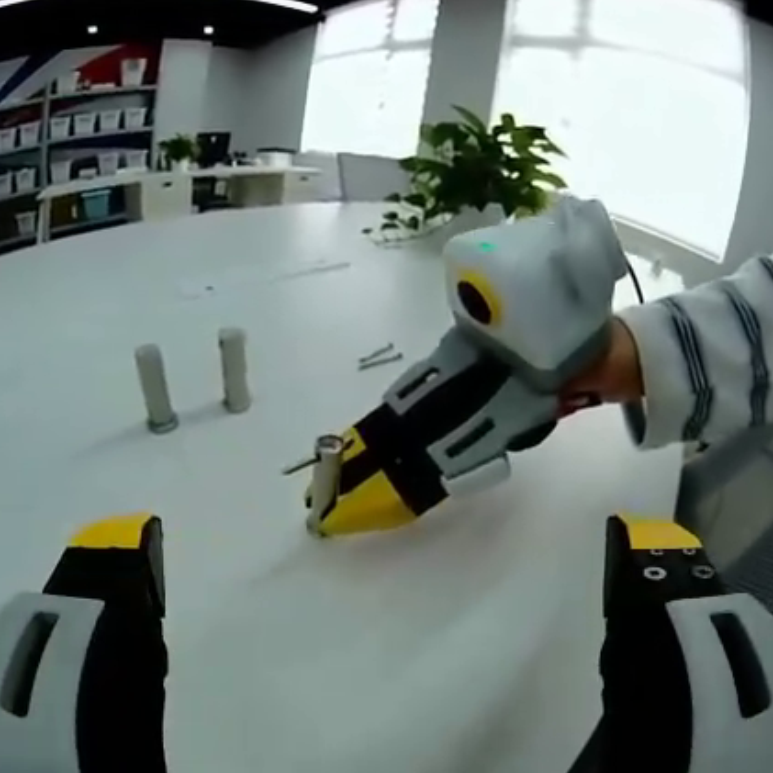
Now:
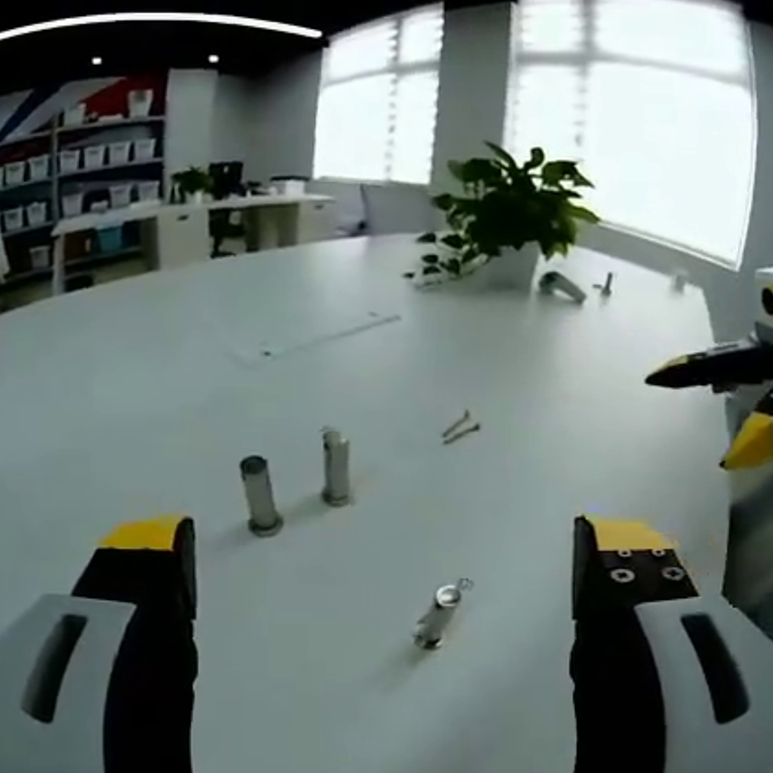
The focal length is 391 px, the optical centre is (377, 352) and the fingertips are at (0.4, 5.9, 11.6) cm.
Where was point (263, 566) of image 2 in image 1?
[152, 458]
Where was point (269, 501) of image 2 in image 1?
[164, 399]
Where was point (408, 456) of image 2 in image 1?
[320, 376]
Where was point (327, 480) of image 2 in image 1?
[225, 386]
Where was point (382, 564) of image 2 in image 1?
[265, 465]
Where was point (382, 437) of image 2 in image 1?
[299, 360]
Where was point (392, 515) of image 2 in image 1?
[287, 423]
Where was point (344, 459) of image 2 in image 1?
[238, 359]
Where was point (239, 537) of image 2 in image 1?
[136, 433]
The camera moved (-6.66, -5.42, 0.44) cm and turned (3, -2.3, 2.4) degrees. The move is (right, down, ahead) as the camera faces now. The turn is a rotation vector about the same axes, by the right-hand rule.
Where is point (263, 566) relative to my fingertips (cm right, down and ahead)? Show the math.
Match in image 1: (152, 458)
Lens distortion: too large to triangulate
Estimated depth ≈ 23.5 cm
Right of the camera ≈ -8.0 cm
Down from the camera ≈ 14.9 cm
Offset = (right, down, depth) - fingertips = (-8.0, 14.9, 23.5) - (0.4, 5.9, 11.6) = (-8.4, 9.0, 11.9) cm
Is that point where the fingertips would close? no
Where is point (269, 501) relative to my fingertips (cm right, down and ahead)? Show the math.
Match in image 1: (164, 399)
Lens distortion: too large to triangulate
Estimated depth ≈ 25.2 cm
Right of the camera ≈ -7.6 cm
Down from the camera ≈ 10.4 cm
Offset = (right, down, depth) - fingertips = (-7.6, 10.4, 25.2) - (0.4, 5.9, 11.6) = (-8.0, 4.5, 13.6) cm
Is that point where the fingertips would close? no
